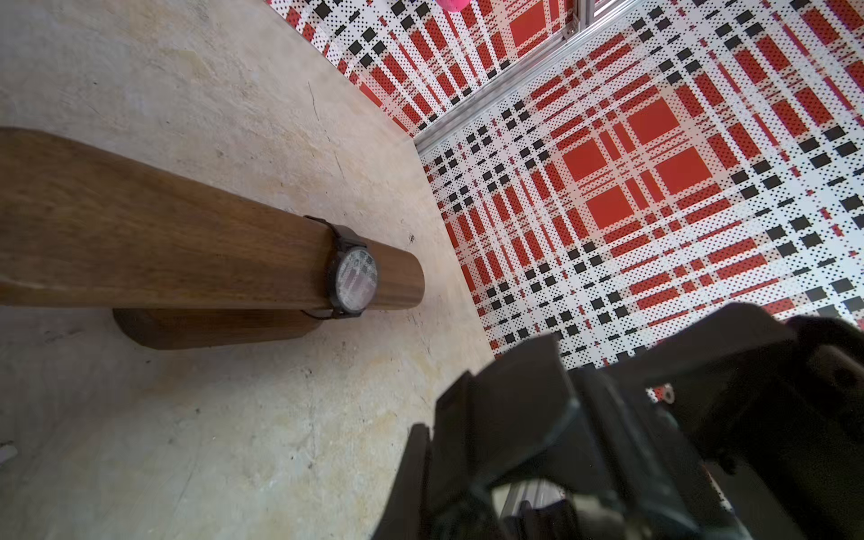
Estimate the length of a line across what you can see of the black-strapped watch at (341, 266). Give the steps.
Real size ≈ 5.6 cm
Endpoints: (341, 225), (342, 317)
Size in pixels = √((342 − 341)² + (317 − 225)²) = 92 px
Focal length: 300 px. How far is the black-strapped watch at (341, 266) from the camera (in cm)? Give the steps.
Depth = focal length × real size ÷ size in pixels = 300 × 5.6 ÷ 92 = 18.3 cm
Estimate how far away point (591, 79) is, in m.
0.690
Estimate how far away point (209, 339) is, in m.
0.182
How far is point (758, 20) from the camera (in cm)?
58.0
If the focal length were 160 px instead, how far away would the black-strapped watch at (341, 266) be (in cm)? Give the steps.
Depth = focal length × real size ÷ size in pixels = 160 × 5.6 ÷ 92 = 9.7 cm
